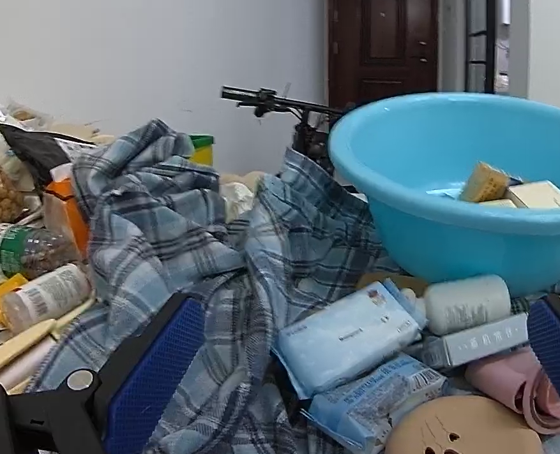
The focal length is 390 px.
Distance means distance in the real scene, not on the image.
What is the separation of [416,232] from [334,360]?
4.97 inches

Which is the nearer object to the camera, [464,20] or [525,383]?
[525,383]

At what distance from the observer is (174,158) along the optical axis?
36.6 centimetres

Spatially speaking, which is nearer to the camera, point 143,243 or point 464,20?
point 143,243

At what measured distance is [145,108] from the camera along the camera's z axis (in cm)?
102.9

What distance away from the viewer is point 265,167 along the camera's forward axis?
217.0 centimetres

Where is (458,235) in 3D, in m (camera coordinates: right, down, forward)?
(0.123, 0.008, 0.253)

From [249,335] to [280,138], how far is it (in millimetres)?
2309

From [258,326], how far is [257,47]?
1897mm

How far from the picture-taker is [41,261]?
1.103ft

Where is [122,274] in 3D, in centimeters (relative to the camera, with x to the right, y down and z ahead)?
(-9.0, 2.8, 21.1)

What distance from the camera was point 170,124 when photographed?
1.17m

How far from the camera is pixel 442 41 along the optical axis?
11.367 feet

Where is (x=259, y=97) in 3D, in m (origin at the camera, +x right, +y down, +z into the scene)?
(-0.064, -0.348, 1.030)

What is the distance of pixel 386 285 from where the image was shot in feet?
0.80

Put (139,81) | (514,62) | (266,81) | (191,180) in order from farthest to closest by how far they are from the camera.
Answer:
(266,81) > (514,62) > (139,81) > (191,180)

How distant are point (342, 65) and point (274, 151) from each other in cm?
221.4

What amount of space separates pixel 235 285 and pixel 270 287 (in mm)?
71

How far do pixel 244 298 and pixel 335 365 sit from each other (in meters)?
0.10

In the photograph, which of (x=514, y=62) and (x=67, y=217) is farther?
(x=514, y=62)

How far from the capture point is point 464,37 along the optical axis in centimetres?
271.2

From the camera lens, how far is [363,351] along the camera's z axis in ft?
0.68

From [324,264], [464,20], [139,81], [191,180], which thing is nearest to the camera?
[191,180]
